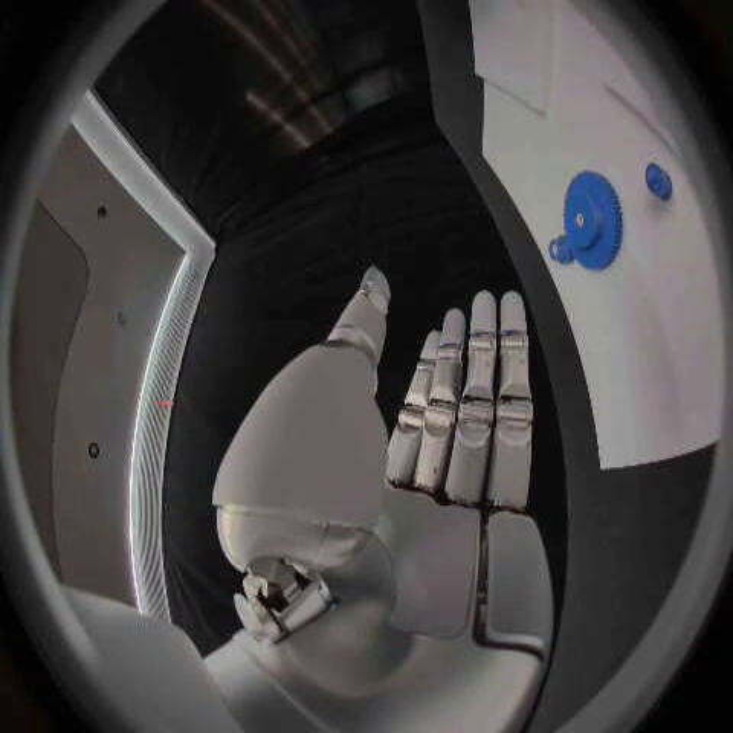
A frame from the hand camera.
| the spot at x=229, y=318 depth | 1.013 meters |
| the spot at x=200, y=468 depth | 0.790 meters |
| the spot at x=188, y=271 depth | 1.147 meters |
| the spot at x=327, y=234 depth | 0.931 meters |
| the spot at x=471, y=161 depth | 0.276 meters |
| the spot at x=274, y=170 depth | 1.017 meters |
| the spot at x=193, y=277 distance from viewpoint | 1.184 meters |
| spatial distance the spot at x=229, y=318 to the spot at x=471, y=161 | 1.218 meters |
